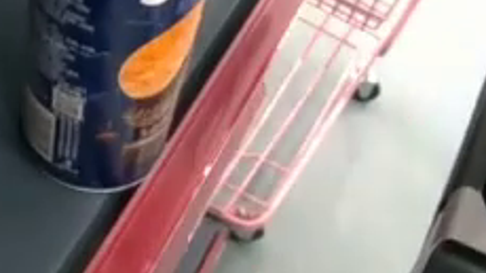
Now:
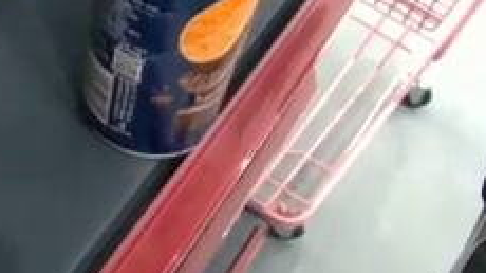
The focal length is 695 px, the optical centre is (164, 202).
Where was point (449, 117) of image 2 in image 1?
[398, 109]
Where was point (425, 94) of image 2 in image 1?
[374, 88]
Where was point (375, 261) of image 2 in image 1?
[336, 257]
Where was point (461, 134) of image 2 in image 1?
[411, 125]
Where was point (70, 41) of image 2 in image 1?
[10, 77]
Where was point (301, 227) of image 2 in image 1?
[260, 229]
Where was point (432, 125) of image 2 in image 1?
[382, 119]
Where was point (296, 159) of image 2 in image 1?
[252, 162]
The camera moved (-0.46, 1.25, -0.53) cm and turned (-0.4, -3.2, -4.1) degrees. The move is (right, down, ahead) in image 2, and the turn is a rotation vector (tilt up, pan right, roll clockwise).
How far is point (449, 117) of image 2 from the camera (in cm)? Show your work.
In image 1: (398, 109)
Lens distortion: small
With the camera's turn undone = (398, 109) rotated by (0.4, 3.2, 4.1) degrees = (449, 121)
Parallax in y = 121 - 117 = 4 px, too small to triangulate
Depth: about 169.1 cm
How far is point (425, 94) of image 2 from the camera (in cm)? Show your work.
In image 1: (374, 88)
Lens distortion: small
With the camera's turn undone = (374, 88) rotated by (0.4, 3.2, 4.1) degrees = (425, 98)
Parallax in y = 98 - 94 = 4 px, too small to triangulate
Depth: about 171.4 cm
